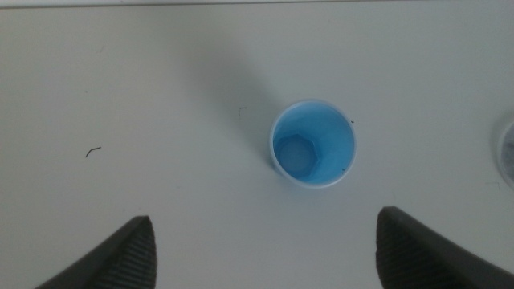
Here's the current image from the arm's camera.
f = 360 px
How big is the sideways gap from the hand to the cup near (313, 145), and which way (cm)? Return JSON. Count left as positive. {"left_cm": -5.2}
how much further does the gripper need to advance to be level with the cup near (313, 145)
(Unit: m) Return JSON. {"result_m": 0.235}
